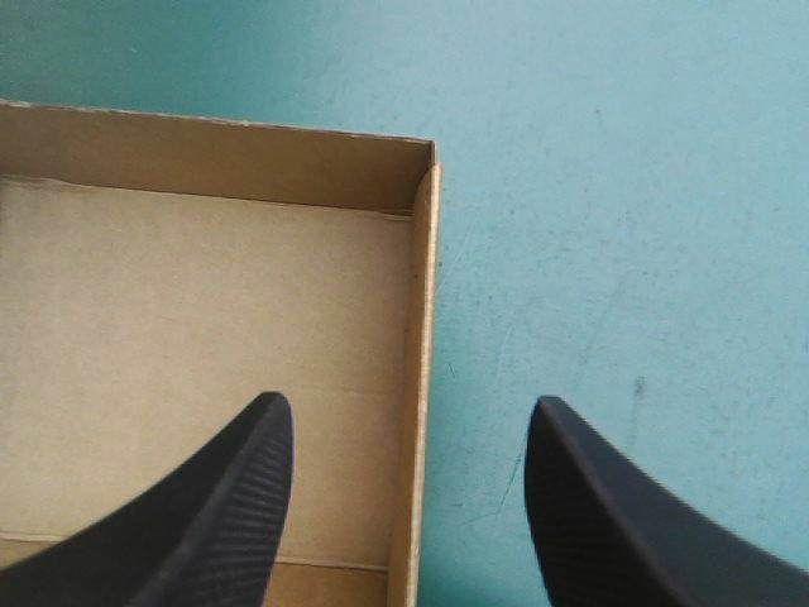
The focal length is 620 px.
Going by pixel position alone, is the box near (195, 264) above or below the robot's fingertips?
In the photo, the box near (195, 264) is above the robot's fingertips.
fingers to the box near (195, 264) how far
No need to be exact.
It measures 21 centimeters.
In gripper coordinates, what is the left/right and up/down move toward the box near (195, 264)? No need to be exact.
Shift 10 centimeters left and 3 centimeters down.
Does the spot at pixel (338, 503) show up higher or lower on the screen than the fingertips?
The spot at pixel (338, 503) is lower in the picture.
